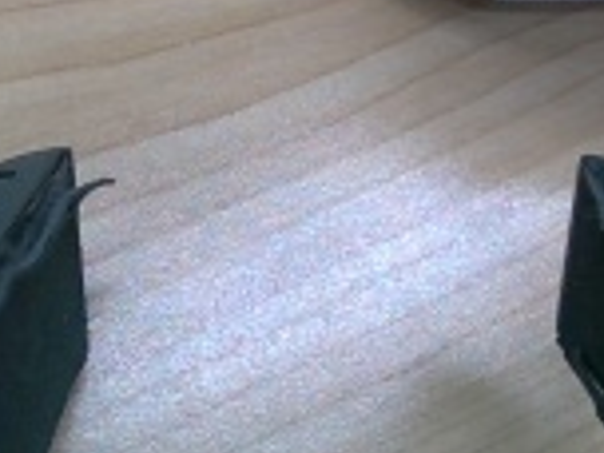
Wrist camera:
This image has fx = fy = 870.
point (x=200, y=49) z distance from camera (cm): 13.1
3D distance between point (x=208, y=61) and point (x=45, y=172) (cm): 5.0
distance from camera to point (x=101, y=343) (cm): 10.5
3D distance between point (x=280, y=17) and point (x=594, y=443) (cm): 7.8
depth reading for point (x=45, y=172) (cm): 8.5
distant one of point (x=594, y=443), point (x=415, y=49): point (x=415, y=49)
depth reading for point (x=208, y=61) (cm): 13.0
